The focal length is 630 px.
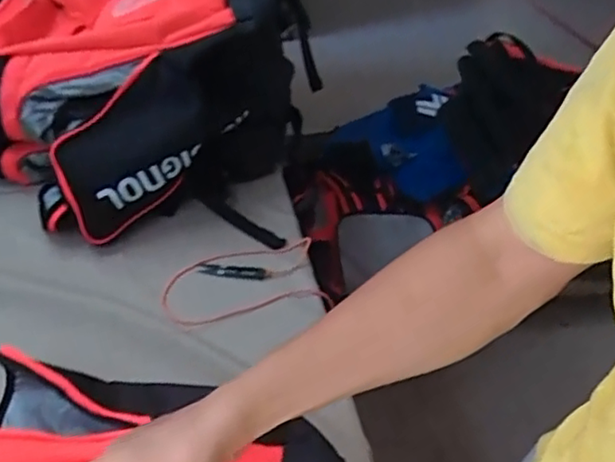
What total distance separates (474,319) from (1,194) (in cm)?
85.0

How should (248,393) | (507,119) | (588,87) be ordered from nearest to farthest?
(588,87) < (248,393) < (507,119)

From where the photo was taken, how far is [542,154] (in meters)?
0.420

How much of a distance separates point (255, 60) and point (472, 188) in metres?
1.001

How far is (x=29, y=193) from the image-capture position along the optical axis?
1.043 meters

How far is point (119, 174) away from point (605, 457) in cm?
70.8

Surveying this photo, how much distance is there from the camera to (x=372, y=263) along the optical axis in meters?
1.707

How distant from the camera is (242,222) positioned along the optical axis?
0.977m

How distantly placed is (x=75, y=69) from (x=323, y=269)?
34.29 inches

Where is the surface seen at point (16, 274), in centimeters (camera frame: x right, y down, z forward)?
(-40.4, 6.0, 87.5)

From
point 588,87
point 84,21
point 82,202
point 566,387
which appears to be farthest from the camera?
point 566,387

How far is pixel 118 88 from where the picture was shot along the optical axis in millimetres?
943

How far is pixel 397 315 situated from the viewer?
1.513ft

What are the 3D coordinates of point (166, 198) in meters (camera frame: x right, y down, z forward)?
(-0.216, -0.049, 0.964)

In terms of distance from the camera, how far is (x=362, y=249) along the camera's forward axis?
170.5cm

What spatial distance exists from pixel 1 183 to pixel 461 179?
120.5 centimetres

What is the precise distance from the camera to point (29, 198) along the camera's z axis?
40.85 inches

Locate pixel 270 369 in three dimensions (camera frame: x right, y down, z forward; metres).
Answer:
(-0.027, 0.100, 0.456)

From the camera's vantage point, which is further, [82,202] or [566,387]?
[566,387]

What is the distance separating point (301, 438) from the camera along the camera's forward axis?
0.526 m

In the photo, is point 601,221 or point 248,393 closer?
point 601,221

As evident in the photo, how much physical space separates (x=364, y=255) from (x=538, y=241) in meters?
1.263

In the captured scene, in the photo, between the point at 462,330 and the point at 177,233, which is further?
the point at 177,233
